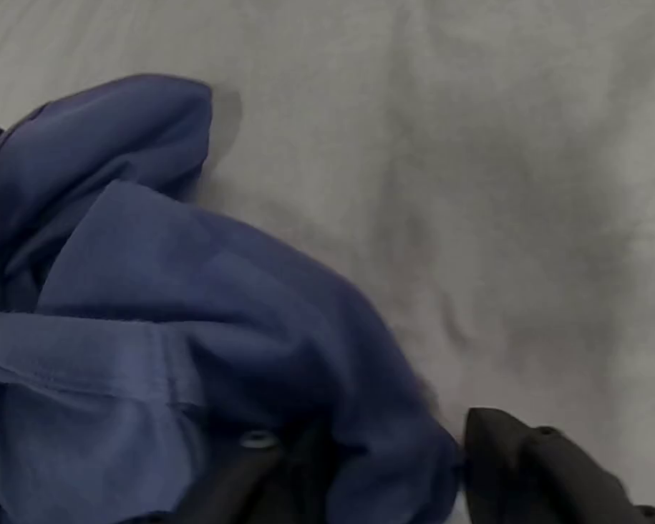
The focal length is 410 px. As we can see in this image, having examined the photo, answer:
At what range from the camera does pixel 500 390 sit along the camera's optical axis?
4.31 inches

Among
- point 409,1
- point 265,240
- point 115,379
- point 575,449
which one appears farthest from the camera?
point 409,1

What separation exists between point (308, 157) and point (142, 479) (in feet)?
0.389

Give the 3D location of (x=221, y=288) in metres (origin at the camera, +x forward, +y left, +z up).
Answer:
(0.105, 0.028, -0.007)

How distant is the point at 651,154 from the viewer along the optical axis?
4.45 inches

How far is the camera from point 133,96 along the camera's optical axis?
0.126 m

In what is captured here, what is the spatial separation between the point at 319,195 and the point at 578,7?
5.87 inches

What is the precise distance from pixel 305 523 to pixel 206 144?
13.4cm

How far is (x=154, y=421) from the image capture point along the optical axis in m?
0.094

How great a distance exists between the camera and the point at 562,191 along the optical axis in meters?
0.120

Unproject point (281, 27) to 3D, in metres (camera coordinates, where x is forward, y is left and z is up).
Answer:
(0.174, 0.026, 0.111)

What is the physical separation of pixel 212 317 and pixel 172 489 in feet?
0.155

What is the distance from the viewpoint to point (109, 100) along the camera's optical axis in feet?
0.403

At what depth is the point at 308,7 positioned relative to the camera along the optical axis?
174 millimetres

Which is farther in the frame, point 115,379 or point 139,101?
point 139,101

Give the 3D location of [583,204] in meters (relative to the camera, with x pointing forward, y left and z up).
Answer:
(0.117, -0.085, 0.019)

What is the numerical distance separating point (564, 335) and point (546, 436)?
0.042 metres

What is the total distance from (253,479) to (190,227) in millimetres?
67

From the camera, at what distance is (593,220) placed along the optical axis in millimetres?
114

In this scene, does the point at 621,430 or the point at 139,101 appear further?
the point at 139,101

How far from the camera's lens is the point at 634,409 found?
3.75 inches

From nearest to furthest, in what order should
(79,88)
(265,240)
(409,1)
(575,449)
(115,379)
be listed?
1. (575,449)
2. (115,379)
3. (265,240)
4. (409,1)
5. (79,88)

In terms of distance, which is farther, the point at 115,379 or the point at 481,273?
the point at 481,273
